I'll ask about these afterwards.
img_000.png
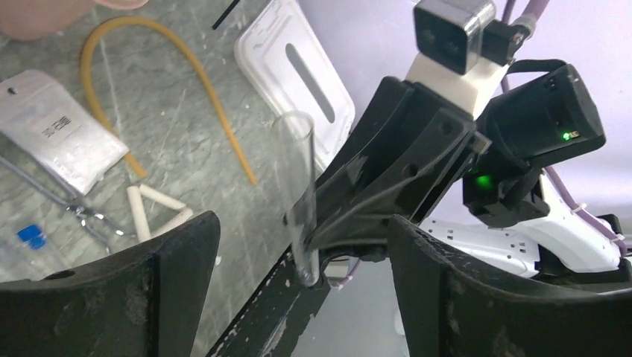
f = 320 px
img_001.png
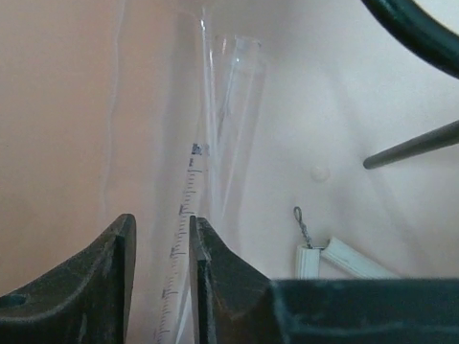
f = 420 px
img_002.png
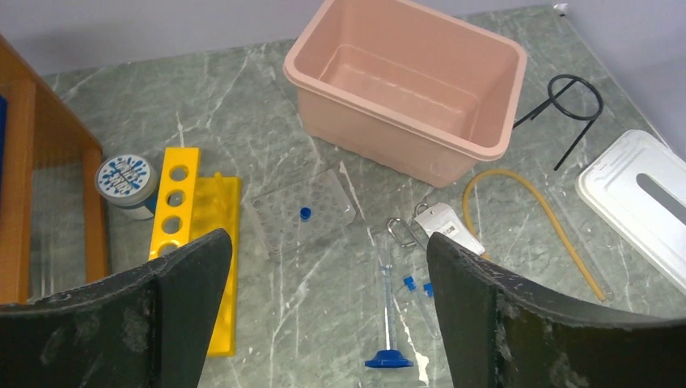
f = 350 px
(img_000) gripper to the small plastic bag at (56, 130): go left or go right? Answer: I'd say left.
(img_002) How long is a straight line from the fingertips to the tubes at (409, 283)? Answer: Approximately 348 mm.
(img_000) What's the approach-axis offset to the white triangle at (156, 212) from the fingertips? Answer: Approx. 103 mm.
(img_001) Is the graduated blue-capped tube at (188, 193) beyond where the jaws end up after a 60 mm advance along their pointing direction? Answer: No.
